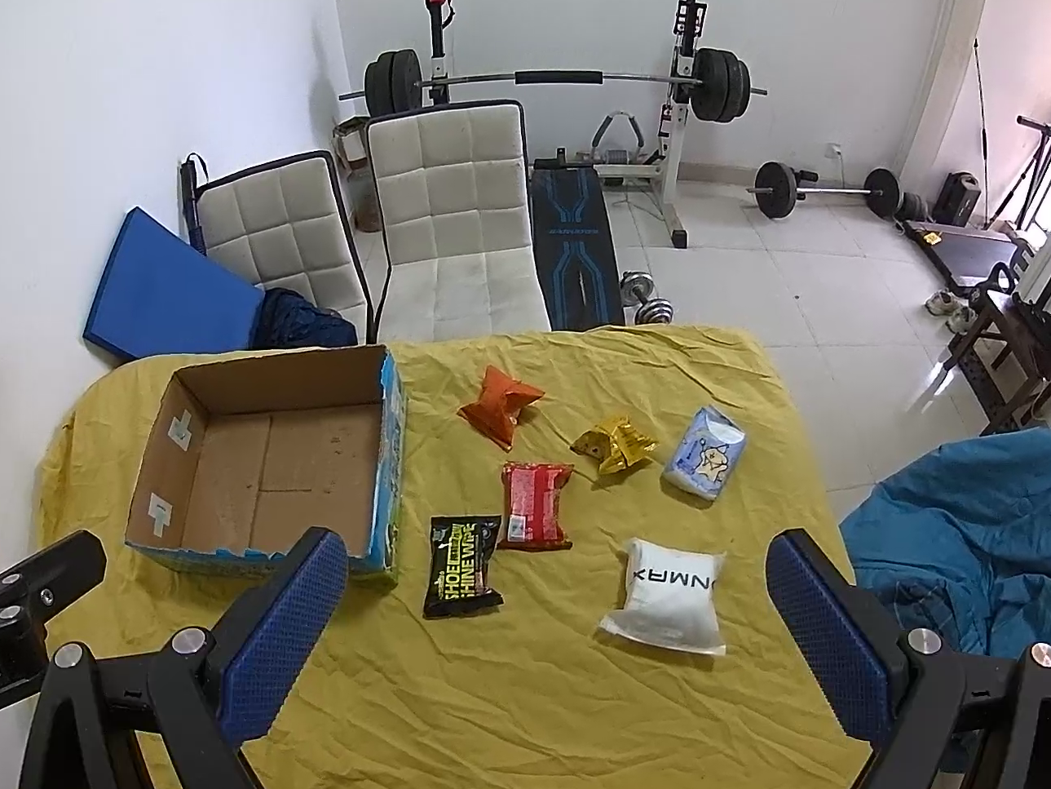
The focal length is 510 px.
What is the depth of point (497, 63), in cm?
176.1
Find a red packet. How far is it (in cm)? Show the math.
Position in the image: (534, 505)
Endpoints: (534, 552), (535, 463)
Span in the image = sqrt((535 - 534)^2 + (552 - 463)^2) = 89 px
Real span ≈ 9.6 cm
Depth = focal length * real span / span in the image = 510 * 9.6 / 89 = 55.0 cm
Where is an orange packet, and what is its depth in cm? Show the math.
Position in the image: (501, 403)
Endpoints: (481, 434), (515, 379)
Span in the image = sqrt((515 - 481)^2 + (434 - 379)^2) = 65 px
Real span ≈ 7.6 cm
Depth = focal length * real span / span in the image = 510 * 7.6 / 65 = 59.6 cm
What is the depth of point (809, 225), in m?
2.153
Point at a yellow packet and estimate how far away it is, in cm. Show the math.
Position in the image: (614, 448)
Endpoints: (595, 426), (636, 467)
Span in the image = sqrt((636 - 595)^2 + (467 - 426)^2) = 58 px
Real span ≈ 6.4 cm
Depth = focal length * real span / span in the image = 510 * 6.4 / 58 = 56.3 cm
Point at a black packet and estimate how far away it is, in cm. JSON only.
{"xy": [463, 566], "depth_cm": 48.6}
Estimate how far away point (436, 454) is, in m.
0.574
